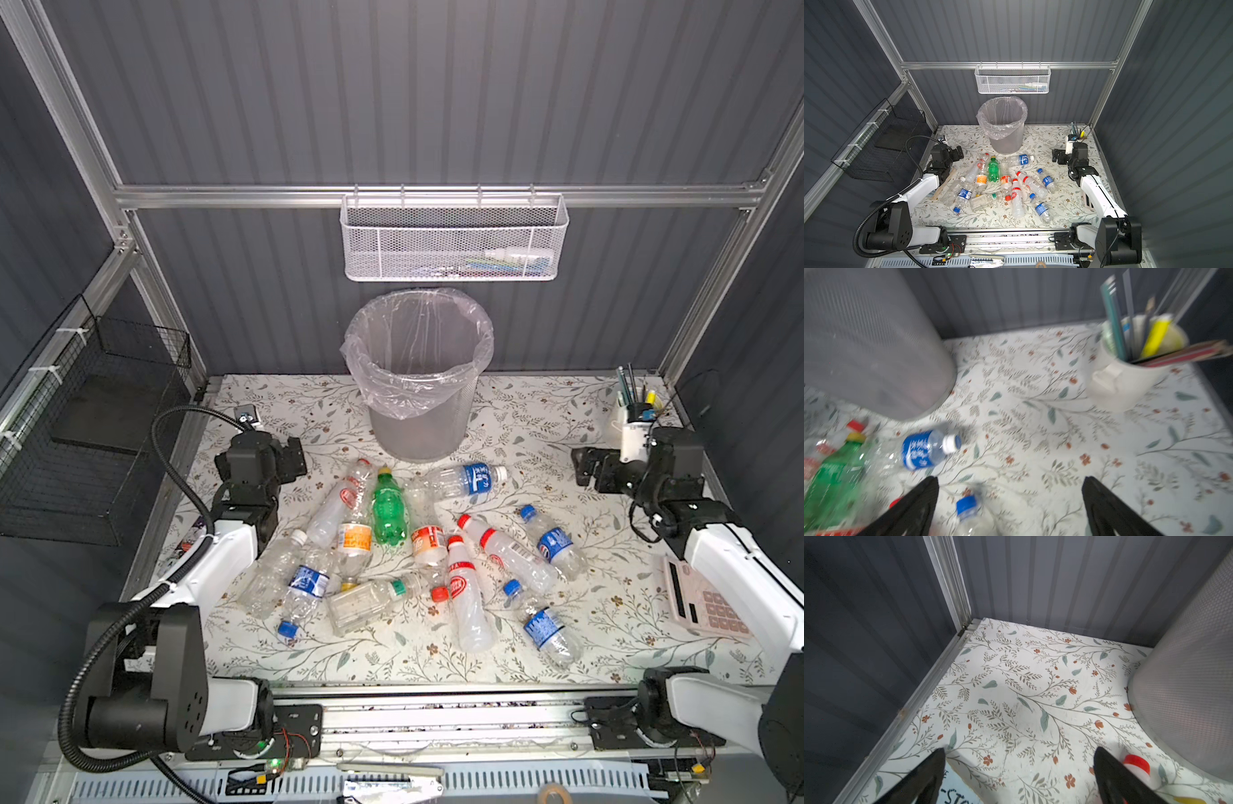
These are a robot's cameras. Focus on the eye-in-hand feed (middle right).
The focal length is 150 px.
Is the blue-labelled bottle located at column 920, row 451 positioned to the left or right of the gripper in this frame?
Left
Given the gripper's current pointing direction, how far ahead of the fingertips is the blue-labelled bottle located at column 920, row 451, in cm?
12.6 cm
